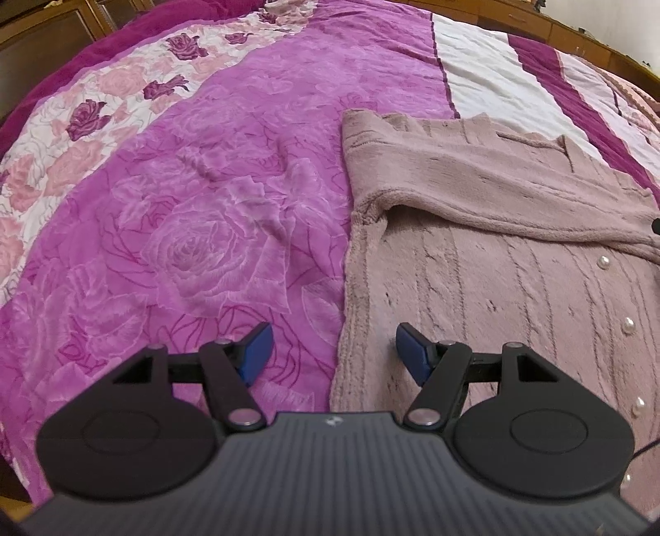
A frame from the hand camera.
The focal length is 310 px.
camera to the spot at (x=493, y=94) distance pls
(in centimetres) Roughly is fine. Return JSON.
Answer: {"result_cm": 47}
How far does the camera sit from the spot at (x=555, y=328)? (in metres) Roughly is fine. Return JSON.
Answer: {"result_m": 0.17}
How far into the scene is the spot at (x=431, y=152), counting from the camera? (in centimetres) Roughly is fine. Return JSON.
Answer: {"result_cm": 25}
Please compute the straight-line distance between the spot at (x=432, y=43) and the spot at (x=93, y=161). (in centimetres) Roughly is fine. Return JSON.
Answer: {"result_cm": 83}
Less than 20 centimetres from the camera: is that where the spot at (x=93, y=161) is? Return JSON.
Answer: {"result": false}
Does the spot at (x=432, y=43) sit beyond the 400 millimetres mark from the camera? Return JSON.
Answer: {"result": true}
